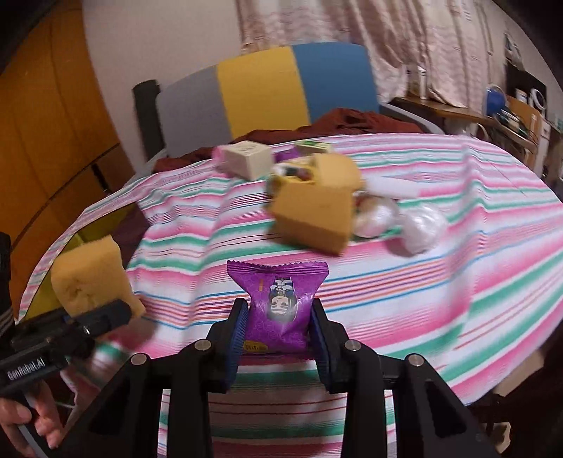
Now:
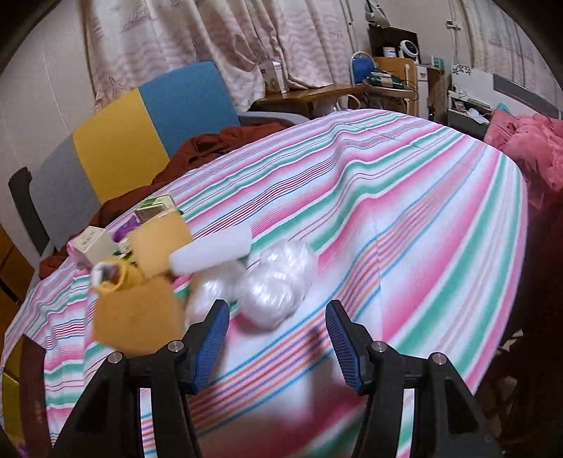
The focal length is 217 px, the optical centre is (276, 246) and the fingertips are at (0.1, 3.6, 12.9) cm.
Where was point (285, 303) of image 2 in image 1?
[432, 238]
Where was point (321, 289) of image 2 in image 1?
[444, 247]
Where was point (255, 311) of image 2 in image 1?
[416, 232]
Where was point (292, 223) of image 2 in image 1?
[429, 201]
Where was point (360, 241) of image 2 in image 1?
[472, 231]
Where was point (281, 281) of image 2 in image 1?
[433, 223]
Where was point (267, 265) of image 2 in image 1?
[424, 211]
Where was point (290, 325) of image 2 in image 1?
[424, 258]
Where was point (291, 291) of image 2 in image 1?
[436, 233]
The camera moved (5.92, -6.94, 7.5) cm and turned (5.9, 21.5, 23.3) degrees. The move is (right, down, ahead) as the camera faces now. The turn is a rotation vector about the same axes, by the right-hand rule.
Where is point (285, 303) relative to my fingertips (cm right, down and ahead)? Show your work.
Same point in image 1: (432, 238)
Lens distortion: too large to triangulate
Depth by eye ~ 13.8 cm
Right of the camera = (x - centre x) * depth / focal length = (285 - 276) * 13.8 / 217 = 0.6 cm
Down from the camera = (y - centre y) * depth / focal length = (303 - 246) * 13.8 / 217 = 3.6 cm
Offset = (right, down, depth) - fingertips = (0.6, 3.6, 13.8) - (0.1, 3.6, 12.9) = (0.5, 0.0, 0.9) cm
Would the fingertips close on that exact spot? maybe
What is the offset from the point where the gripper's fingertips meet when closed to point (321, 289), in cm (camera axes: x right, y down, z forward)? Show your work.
Same point in image 1: (444, 247)
Lens distortion: too large to triangulate
Depth by eye ~ 16.7 cm
Right of the camera ~ 3.6 cm
Down from the camera ~ 3.5 cm
Offset = (right, down, depth) - fingertips = (3.6, 3.5, 16.7) - (0.1, 3.6, 12.9) = (3.5, -0.1, 3.8) cm
Would the fingertips close on that exact spot? no
